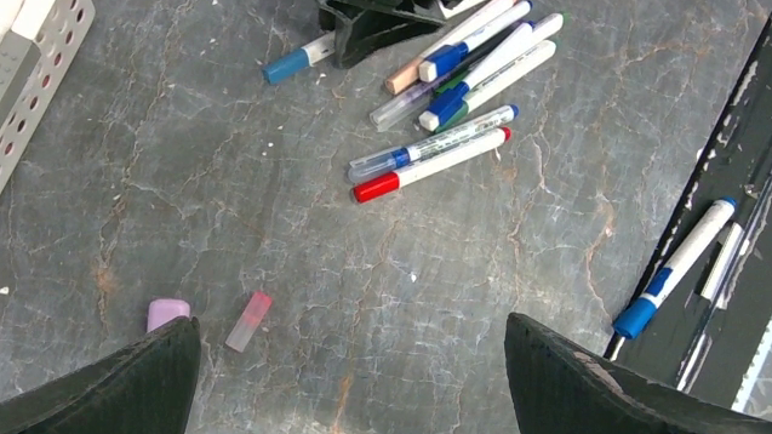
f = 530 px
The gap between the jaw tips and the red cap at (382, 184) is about 21.7 cm.
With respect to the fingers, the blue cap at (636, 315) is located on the right.
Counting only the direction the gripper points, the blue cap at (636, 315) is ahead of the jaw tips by 13.4 cm.
